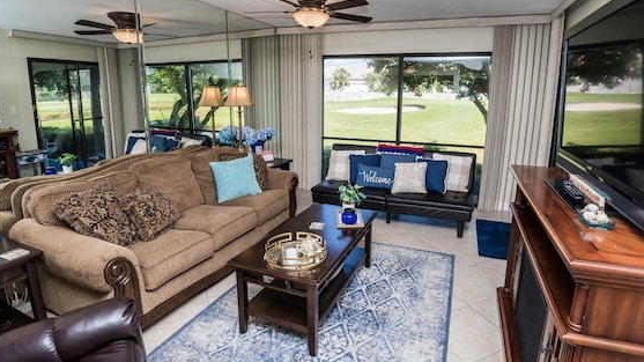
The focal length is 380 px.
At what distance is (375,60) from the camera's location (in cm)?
563

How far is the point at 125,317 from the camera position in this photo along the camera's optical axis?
1770mm

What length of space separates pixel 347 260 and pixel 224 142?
8.83ft

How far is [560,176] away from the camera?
2.38 m

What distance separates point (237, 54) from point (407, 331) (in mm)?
4334

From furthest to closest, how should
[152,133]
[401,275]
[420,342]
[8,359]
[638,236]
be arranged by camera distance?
[152,133] → [401,275] → [420,342] → [8,359] → [638,236]

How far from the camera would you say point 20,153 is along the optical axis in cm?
300

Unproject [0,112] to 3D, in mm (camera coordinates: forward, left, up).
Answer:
(2826, 2302, 489)

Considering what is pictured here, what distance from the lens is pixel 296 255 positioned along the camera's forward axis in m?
2.46

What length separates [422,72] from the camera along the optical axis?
5380 mm

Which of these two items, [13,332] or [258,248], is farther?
[258,248]

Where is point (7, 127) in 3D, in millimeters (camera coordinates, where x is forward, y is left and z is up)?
(2888, 2304, 390)

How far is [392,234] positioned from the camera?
4.31 metres

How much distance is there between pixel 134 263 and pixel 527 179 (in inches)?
98.4

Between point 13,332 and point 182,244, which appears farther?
point 182,244

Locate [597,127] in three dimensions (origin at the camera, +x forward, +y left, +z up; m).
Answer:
(1.78, -1.34, 0.26)

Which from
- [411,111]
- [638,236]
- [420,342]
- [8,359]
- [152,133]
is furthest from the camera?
[411,111]

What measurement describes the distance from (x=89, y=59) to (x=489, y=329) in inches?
157

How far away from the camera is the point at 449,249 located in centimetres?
388

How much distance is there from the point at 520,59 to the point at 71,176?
5128 mm

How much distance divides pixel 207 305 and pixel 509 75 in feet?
14.8

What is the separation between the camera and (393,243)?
4.05 m

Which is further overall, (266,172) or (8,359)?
(266,172)
